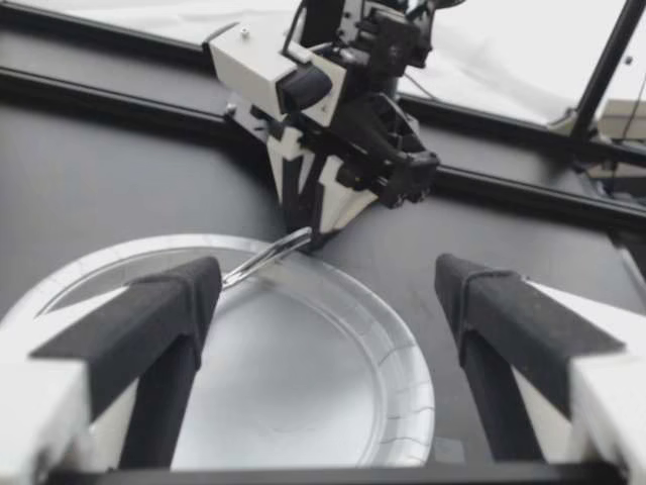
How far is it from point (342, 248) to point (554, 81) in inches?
18.68

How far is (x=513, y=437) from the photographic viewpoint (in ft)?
0.321

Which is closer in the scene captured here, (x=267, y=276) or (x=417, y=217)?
(x=267, y=276)

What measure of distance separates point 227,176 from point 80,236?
0.144m

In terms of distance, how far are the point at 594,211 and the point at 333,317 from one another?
1.081 feet

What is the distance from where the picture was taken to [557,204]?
62.1cm

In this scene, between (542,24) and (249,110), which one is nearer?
(249,110)

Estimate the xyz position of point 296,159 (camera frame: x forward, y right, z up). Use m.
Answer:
(0.447, -0.032, 0.055)

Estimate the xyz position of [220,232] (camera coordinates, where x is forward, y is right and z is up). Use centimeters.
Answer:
(47.9, -9.1, 0.5)

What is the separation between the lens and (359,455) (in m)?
0.341

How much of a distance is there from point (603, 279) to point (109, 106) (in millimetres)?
462

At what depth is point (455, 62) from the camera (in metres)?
0.891

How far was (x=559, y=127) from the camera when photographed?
0.753 meters

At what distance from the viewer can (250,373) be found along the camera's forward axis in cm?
37.1

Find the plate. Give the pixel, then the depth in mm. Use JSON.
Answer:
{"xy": [303, 404], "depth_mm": 360}

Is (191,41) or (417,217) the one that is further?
(191,41)

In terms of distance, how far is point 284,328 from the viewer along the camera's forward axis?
0.406 m

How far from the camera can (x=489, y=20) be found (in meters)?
0.832
